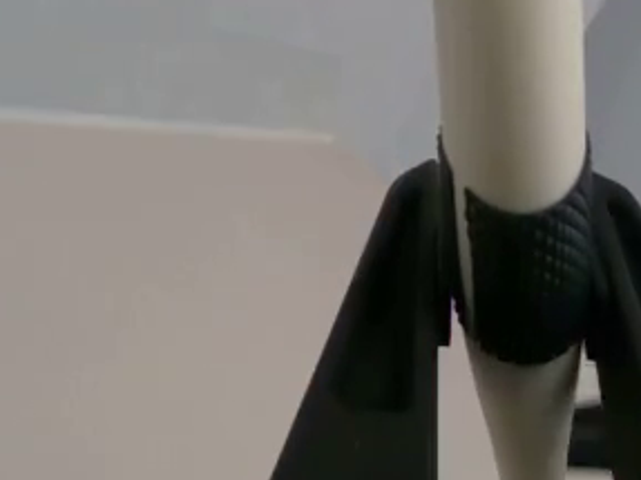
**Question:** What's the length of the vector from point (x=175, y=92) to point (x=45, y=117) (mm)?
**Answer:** Straight line: 124 millimeters.

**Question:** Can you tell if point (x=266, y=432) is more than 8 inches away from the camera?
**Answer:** yes

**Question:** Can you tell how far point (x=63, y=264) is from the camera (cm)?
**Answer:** Around 55.9 centimeters.

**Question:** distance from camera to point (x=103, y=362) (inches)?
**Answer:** Approximately 19.3 inches.

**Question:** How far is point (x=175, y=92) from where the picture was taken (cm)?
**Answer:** Looks like 79.5 centimeters.

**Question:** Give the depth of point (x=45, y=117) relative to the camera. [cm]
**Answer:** Estimated at 73.6 centimeters.

